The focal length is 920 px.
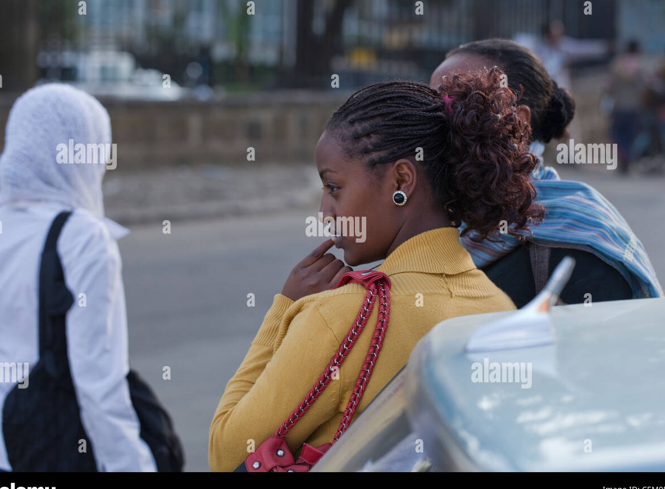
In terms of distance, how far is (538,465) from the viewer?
1.08 m

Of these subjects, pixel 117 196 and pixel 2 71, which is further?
pixel 2 71

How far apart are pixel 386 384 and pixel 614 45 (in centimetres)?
1914

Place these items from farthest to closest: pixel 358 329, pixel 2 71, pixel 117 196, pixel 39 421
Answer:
pixel 2 71 > pixel 117 196 > pixel 39 421 > pixel 358 329

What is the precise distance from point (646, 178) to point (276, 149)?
5910mm

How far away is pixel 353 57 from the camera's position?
1580 cm

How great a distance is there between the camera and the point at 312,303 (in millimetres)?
1664

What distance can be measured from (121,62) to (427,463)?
13.9 m

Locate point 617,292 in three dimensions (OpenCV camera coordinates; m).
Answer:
(0.67, 0.11, 2.18)

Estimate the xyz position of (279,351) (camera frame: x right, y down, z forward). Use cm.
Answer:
(-9, 19, 164)

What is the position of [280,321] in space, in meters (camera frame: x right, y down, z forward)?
(-0.10, 0.15, 1.76)

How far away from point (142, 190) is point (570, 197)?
9662 mm

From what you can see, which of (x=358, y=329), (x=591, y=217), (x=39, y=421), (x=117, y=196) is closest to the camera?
(x=358, y=329)

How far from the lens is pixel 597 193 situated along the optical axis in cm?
236

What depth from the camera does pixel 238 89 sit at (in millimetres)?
14726

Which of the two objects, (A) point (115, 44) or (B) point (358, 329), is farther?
(A) point (115, 44)

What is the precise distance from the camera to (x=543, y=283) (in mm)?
2195

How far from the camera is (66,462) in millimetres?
2655

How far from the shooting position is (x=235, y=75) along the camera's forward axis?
14.9m

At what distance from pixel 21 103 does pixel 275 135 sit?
37.0 feet

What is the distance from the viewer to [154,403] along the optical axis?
9.56 feet

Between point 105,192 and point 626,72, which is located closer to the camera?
point 105,192

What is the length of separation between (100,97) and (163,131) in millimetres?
1009
